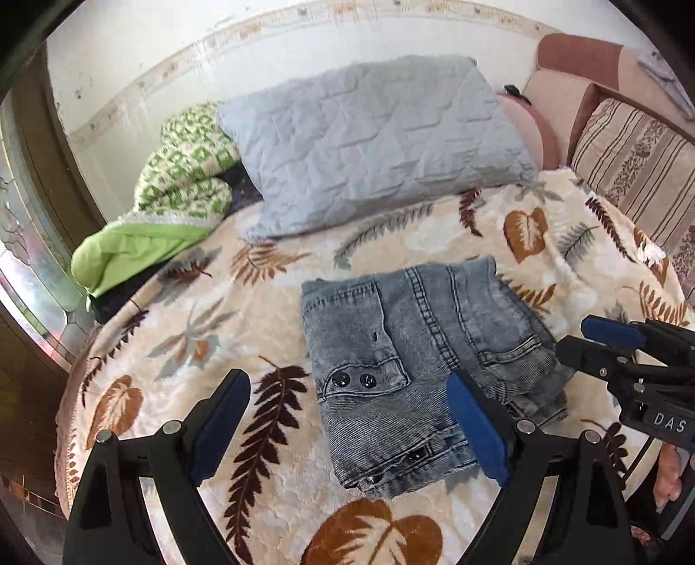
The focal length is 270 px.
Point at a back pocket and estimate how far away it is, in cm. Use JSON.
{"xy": [355, 360], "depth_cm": 23.5}
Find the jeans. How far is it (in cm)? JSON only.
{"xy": [387, 340], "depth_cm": 25.1}
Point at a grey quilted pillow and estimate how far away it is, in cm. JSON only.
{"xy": [334, 147], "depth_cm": 44.2}
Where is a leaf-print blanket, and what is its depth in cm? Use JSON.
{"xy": [223, 308], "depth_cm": 37.7}
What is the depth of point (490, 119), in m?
0.426
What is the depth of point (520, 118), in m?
0.522
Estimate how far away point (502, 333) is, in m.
0.228
